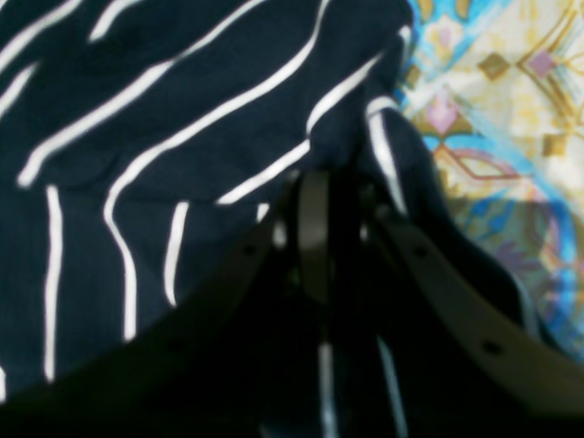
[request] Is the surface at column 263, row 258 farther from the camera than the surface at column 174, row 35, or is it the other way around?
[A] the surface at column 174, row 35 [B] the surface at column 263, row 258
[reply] [A]
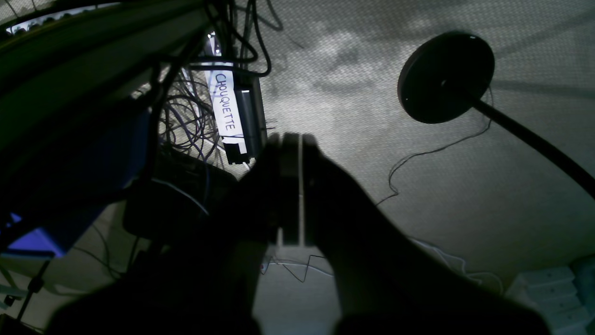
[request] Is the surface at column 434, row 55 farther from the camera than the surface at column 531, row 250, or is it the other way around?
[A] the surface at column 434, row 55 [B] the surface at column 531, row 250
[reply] [B]
